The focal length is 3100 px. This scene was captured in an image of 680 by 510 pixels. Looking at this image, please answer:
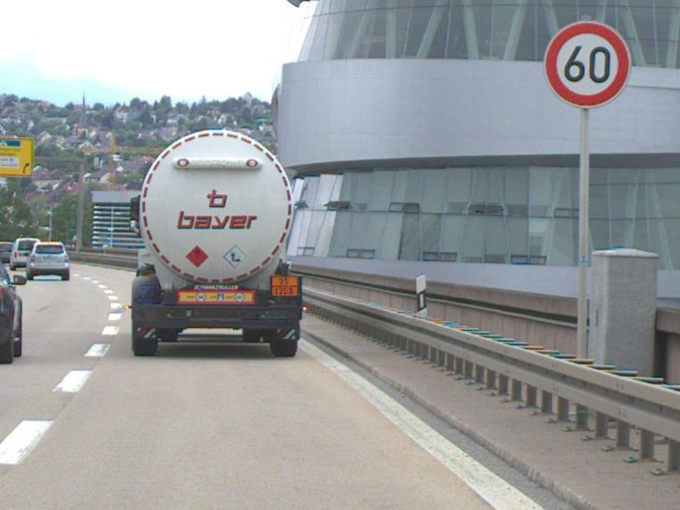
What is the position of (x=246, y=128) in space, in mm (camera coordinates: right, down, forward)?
(-1376, -1836, 45354)

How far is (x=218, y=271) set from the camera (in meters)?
45.1

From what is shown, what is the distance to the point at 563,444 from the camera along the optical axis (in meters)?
25.3

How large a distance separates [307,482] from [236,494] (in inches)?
60.2

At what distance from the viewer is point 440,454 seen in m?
25.1

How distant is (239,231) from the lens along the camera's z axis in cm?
4510

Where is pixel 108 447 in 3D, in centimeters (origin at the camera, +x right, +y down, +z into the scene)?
(-188, 155, 2520)

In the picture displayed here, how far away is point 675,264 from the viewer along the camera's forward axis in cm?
2804

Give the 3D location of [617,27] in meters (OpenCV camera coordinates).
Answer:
(2.38, -1.94, 26.78)

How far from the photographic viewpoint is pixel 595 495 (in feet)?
65.4

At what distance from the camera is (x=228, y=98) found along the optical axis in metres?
45.3

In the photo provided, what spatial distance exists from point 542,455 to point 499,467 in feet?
1.98

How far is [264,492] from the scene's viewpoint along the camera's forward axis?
20.8 metres

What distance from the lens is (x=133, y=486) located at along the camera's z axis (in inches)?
825

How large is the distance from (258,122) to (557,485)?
77.4 ft
